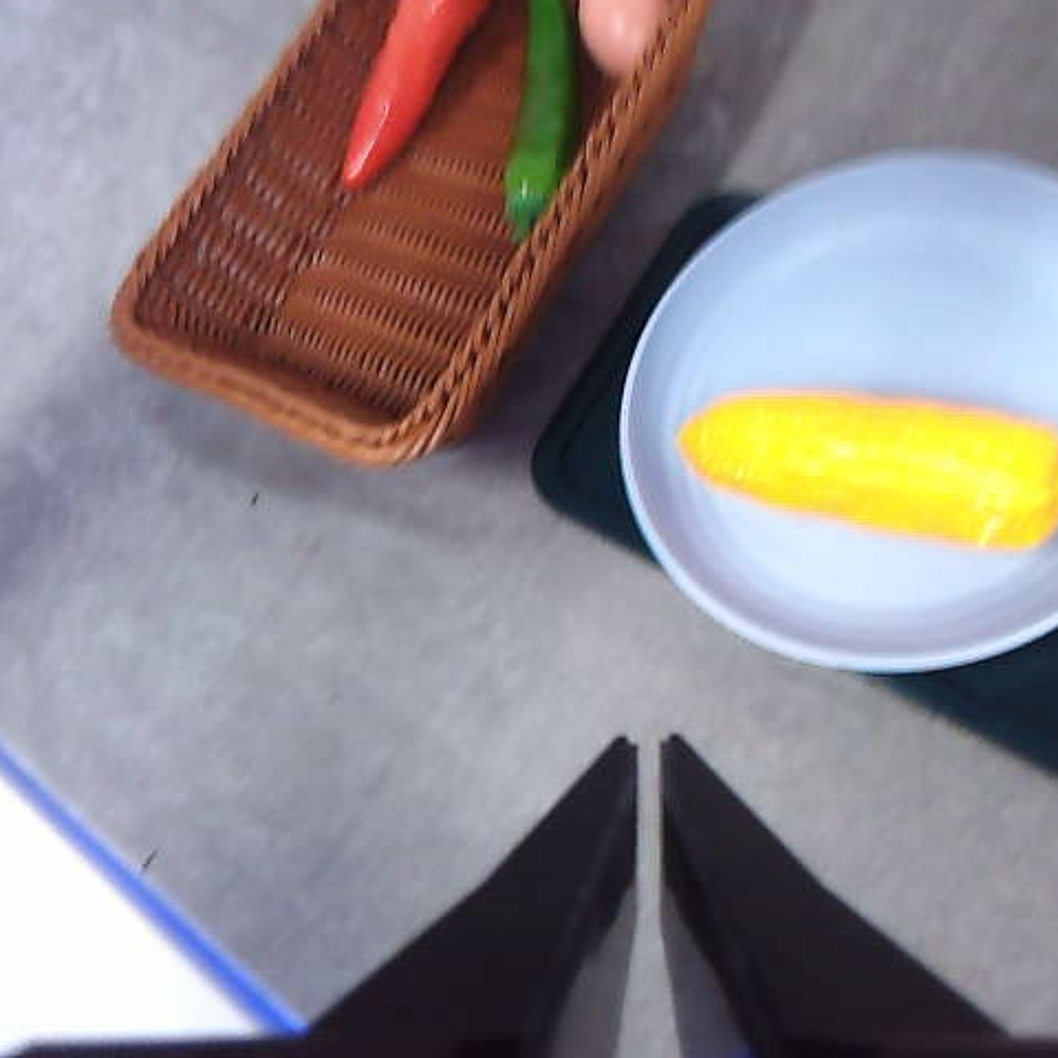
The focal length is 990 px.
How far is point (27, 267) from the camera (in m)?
0.574
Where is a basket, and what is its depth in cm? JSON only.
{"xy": [358, 318], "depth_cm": 46.6}
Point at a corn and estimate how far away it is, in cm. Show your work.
Location: (966, 474)
Opposite edges: (869, 525), (891, 399)
Span in the image = √((891 − 869)² + (525 − 399)²) = 128 px
Physical span ≈ 4.3 cm
Depth = focal length × physical span ÷ span in the image = 990 × 4.3 ÷ 128 = 33.3 cm
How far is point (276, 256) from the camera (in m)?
0.485
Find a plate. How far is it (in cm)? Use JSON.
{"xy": [957, 276], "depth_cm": 38.5}
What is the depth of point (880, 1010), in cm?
6.7
